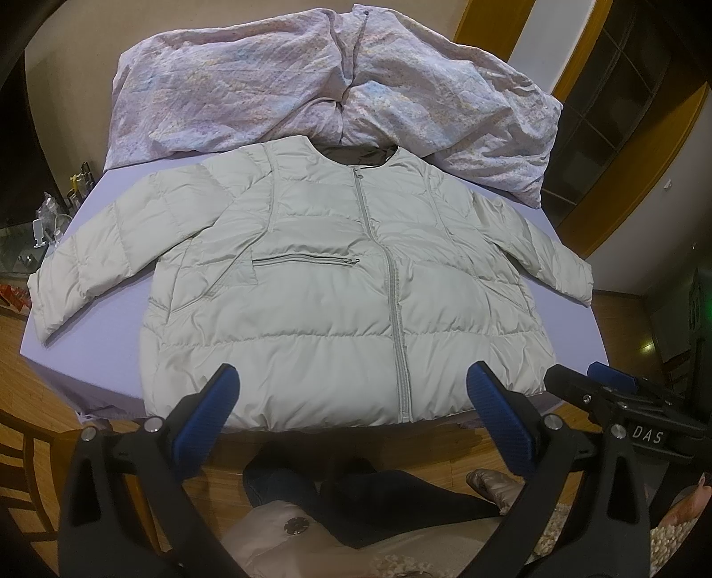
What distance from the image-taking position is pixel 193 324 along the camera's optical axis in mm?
260

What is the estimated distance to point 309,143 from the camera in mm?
487

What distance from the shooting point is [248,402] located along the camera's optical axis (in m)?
0.220

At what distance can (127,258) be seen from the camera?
0.292 m

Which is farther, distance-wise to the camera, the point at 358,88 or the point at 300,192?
the point at 358,88

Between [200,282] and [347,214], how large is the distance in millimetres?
232

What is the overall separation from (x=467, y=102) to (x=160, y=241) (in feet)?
2.082

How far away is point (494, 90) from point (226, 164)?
2.009 ft

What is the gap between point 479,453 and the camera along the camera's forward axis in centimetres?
82.6

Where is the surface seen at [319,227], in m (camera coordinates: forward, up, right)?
(0.352, 0.082, -0.046)

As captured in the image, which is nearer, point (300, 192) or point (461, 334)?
point (461, 334)

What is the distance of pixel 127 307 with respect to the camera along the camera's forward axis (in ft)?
0.910

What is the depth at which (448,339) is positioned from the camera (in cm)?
30.2

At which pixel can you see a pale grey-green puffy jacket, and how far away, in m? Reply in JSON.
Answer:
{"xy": [321, 285], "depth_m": 0.298}

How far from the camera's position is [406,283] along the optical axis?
0.329m

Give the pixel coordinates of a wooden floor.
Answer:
(18,379)

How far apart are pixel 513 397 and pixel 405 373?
0.633 feet

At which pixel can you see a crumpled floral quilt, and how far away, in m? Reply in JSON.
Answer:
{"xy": [285, 80], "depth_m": 0.423}

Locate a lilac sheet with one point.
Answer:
(94, 356)

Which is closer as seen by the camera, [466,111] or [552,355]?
[552,355]

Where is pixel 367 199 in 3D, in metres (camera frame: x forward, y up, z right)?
(0.443, 0.152, 0.022)
